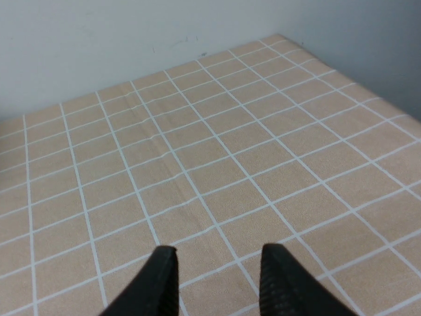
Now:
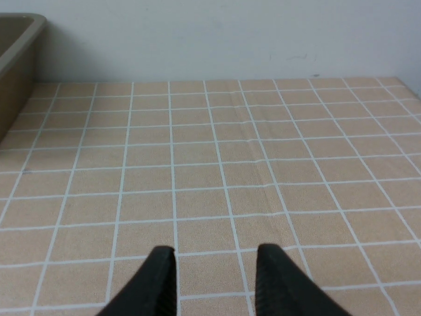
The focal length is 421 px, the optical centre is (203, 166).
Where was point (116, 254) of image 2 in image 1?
[38, 297]
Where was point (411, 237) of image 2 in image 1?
[316, 180]
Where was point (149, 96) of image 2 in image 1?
[43, 124]
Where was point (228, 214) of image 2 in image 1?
[144, 217]
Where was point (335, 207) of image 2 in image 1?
[243, 175]
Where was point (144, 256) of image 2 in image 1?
[67, 288]
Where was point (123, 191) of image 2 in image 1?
[33, 230]
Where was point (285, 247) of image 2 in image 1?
[204, 230]
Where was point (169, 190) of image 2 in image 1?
[81, 213]
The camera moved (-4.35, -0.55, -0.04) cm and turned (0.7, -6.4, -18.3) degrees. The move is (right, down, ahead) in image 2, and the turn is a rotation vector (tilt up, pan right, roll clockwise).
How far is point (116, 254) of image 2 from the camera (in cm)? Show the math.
Same point in image 1: (38, 297)
Lens distortion: small
Without the rotation = (38, 297) rotated by (-0.7, 6.4, 18.3) degrees = (57, 248)
Disparity in x = 57 - 116 = -59 px
Pixels from centre = 57 - 203 = -146 px
Depth = (focal length · move right - pixels from centre · move ahead) / disparity = (421 · (-4.35) - (-146) · (-0.04)) / (-59) = (-1831.35 - 5.84) / (-59) = -1837.19 / (-59) = 31.1 cm
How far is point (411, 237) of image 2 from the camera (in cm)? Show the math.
Same point in image 1: (316, 180)
Lens distortion: small
Without the rotation = (316, 180) rotated by (-0.7, 6.4, 18.3) degrees = (356, 229)
Disparity in x = 356 - 411 = -55 px
Pixels from centre = 356 - 203 = 153 px
Depth = (focal length · move right - pixels from centre · move ahead) / disparity = (421 · (-4.35) - 153 · (-0.04)) / (-55) = (-1831.35 - (-6.12)) / (-55) = -1825.23 / (-55) = 33.2 cm
